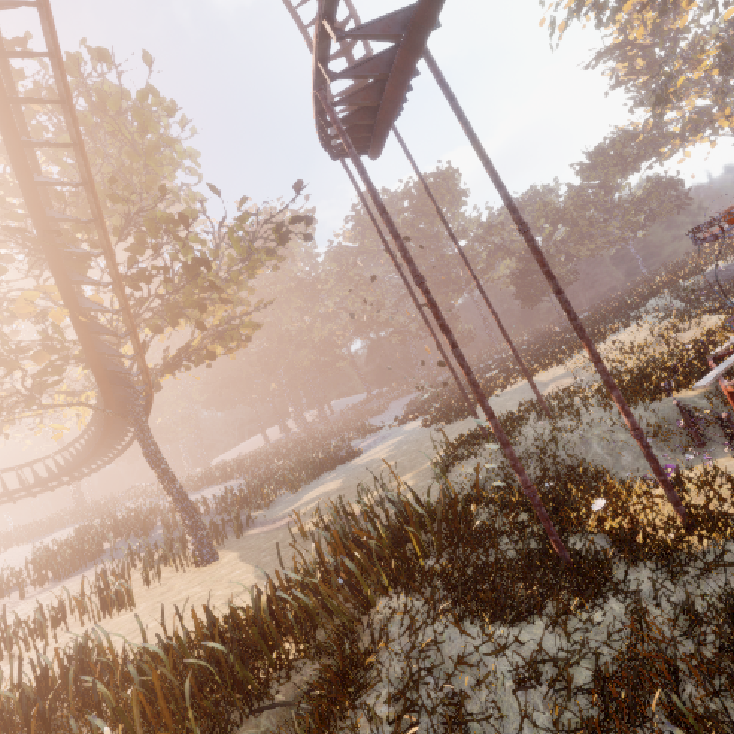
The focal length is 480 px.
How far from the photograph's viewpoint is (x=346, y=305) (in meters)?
73.5

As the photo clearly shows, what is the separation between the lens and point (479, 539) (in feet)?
29.6

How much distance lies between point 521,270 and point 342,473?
35184mm

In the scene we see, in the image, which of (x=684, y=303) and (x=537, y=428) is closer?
(x=537, y=428)

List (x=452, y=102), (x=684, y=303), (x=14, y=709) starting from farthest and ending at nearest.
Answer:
(x=684, y=303)
(x=14, y=709)
(x=452, y=102)

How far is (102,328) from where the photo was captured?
1440 cm

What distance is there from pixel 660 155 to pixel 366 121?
64845 mm

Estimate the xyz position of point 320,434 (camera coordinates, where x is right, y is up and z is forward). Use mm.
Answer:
(-5050, -7132, 52231)

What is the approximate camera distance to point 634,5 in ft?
176

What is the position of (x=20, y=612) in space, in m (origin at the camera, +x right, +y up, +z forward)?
(-12.66, -8.88, 18.22)

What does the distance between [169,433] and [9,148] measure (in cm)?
5288

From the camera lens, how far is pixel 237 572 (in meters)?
15.6

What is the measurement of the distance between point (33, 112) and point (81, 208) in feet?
11.4

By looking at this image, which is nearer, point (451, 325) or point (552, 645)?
point (552, 645)

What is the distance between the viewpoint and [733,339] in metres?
12.6

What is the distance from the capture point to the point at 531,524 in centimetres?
984

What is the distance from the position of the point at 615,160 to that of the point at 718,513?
2539 inches

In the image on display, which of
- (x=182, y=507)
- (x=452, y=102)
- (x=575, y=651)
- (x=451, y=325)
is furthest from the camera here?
(x=451, y=325)

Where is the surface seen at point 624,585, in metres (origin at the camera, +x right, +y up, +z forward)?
(3.89, -3.27, 7.41)

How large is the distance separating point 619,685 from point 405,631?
2.65m

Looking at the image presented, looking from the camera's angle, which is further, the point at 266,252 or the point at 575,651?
the point at 266,252

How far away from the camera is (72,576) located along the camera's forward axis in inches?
847

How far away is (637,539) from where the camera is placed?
326 inches
